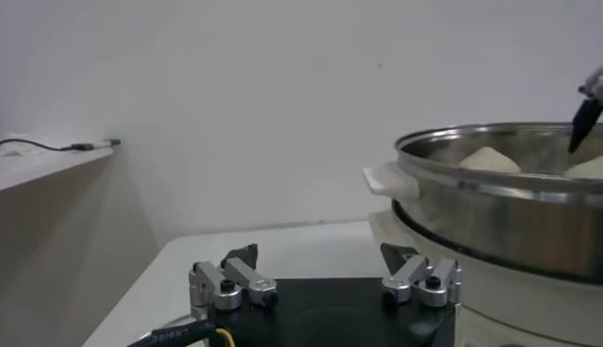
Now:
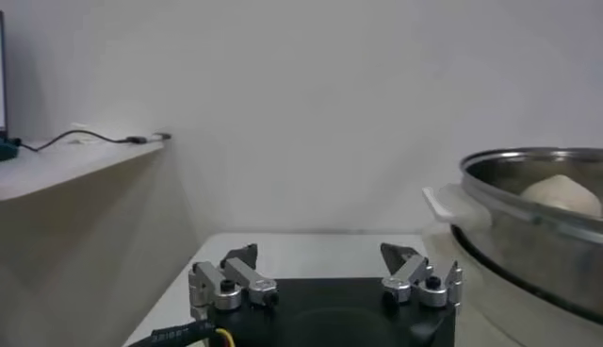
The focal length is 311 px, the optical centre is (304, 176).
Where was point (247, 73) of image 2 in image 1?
[194, 72]
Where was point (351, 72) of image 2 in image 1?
[298, 66]
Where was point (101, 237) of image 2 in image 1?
[51, 252]
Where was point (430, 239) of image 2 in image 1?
[375, 220]
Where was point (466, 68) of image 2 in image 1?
[405, 58]
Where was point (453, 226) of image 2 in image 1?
[394, 202]
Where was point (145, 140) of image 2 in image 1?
[92, 147]
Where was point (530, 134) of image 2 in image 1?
[467, 117]
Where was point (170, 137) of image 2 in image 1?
[119, 142]
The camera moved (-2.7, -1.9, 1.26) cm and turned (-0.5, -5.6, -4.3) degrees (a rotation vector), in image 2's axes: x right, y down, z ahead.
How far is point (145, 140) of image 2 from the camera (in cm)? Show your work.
Same point in image 1: (92, 147)
Lens distortion: small
Corrected for the turn = (92, 147) rotated by (0.5, 5.6, 4.3) degrees = (136, 132)
Parallax in x = 136 - 145 = -9 px, too small to triangulate
Estimated depth ≈ 61.1 cm
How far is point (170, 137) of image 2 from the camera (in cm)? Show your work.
Same point in image 1: (119, 142)
Lens distortion: small
Corrected for the turn = (119, 142) rotated by (0.5, 5.6, 4.3) degrees = (161, 129)
Parallax in x = 161 - 170 = -9 px, too small to triangulate
Estimated depth ≈ 66.0 cm
